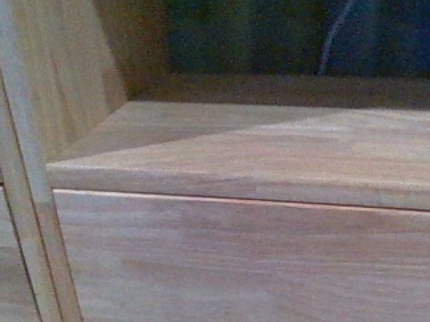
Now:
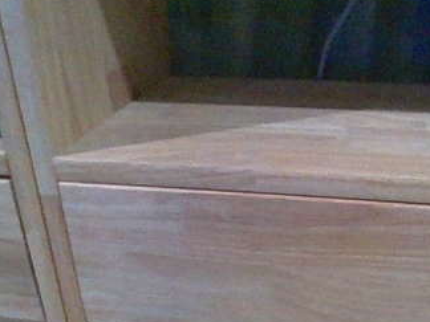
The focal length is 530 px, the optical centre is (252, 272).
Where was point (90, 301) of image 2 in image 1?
[88, 309]
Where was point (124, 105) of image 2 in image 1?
[120, 105]
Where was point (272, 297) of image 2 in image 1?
[274, 305]
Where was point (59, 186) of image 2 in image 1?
[53, 193]
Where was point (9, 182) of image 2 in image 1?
[2, 189]
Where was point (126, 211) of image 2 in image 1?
[123, 218]
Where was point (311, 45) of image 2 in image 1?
[312, 39]
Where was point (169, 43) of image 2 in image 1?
[166, 39]
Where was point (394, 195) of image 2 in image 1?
[400, 202]
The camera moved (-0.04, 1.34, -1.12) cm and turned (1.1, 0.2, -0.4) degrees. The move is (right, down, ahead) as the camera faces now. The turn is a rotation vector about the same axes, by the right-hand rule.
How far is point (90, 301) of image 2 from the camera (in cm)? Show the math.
Match in image 1: (88, 309)
Lens distortion: small
With the camera's turn undone = (88, 309) rotated by (-1.1, -0.2, 0.4) degrees = (85, 318)
Shift in y = 318 − 301 = 17 px
Pixels from centre = 318 − 272 = 46 px
Depth = (focal length × move down − pixels from centre × move ahead) ÷ shift = (530 × 1.34 − 46 × (-1.12)) ÷ 17 = (710.2 − (-51.52)) ÷ 17 = 761.72 ÷ 17 = 44.8 cm
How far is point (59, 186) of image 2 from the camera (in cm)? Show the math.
Match in image 1: (53, 193)
Lens distortion: small
With the camera's turn undone = (53, 193) rotated by (-1.1, -0.2, 0.4) degrees = (52, 202)
Shift in y = 202 − 186 = 16 px
Pixels from centre = 202 − 272 = -70 px
Depth = (focal length × move down − pixels from centre × move ahead) ÷ shift = (530 × 1.34 − (-70) × (-1.12)) ÷ 16 = (710.2 − 78.4) ÷ 16 = 631.8 ÷ 16 = 39.5 cm
